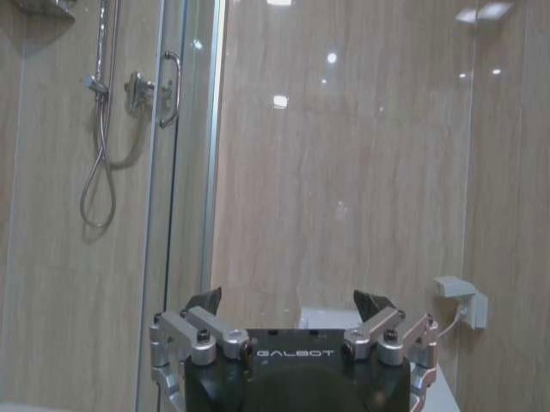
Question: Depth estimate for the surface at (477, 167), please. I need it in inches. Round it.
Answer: The camera is 43 inches from the surface at (477, 167).

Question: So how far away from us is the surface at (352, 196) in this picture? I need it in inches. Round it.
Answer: Depth: 45 inches.

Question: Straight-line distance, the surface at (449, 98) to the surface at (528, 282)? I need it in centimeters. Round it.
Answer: I get 61 centimeters.

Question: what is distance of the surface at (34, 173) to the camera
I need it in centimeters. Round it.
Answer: Its depth is about 114 centimeters.

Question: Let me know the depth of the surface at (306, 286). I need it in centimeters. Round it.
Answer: 115 centimeters or so.

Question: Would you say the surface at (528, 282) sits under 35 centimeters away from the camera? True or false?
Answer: false

